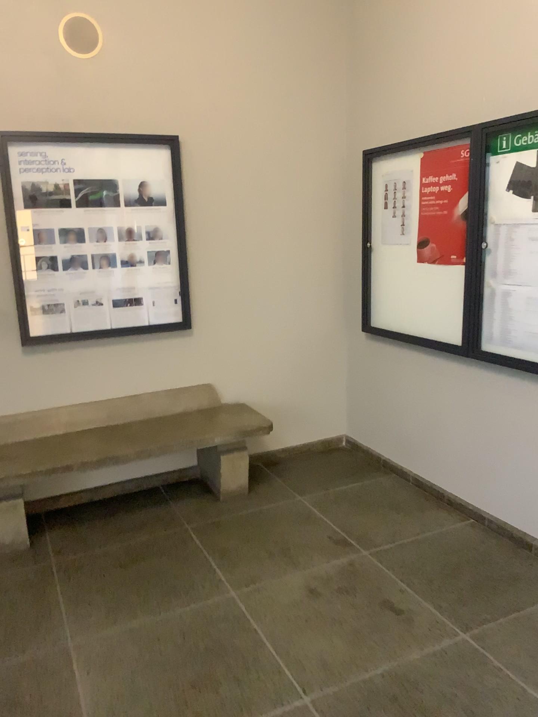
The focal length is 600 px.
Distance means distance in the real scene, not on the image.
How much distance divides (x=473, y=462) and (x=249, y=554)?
1267mm

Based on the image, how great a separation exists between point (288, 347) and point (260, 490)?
3.22 ft

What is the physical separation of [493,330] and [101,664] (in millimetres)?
2266

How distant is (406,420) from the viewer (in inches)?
144

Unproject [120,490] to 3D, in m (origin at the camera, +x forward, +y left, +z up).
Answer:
(3.63, 0.89, -0.85)

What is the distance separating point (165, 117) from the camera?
3439mm

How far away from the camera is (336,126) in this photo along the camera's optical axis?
3898mm

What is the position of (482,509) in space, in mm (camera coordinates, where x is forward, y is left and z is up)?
(3105, -1112, -827)

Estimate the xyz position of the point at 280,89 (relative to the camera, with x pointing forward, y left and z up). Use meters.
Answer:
(3.69, -0.08, 1.61)

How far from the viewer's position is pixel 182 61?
342 cm

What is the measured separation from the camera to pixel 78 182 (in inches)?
130

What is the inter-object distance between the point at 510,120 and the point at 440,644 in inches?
87.9

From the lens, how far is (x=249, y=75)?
3598 millimetres

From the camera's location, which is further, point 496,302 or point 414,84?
point 414,84

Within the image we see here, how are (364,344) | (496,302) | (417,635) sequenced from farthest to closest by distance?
(364,344)
(496,302)
(417,635)

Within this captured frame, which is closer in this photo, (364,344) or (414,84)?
(414,84)

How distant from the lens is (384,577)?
2.67 meters

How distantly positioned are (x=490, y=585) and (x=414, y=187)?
207 centimetres

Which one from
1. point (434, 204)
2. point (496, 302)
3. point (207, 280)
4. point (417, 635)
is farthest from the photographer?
point (207, 280)

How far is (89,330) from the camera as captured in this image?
3.45 m

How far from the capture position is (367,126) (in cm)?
369

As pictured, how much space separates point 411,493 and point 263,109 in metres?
2.48

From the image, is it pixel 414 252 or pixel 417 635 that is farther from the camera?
pixel 414 252
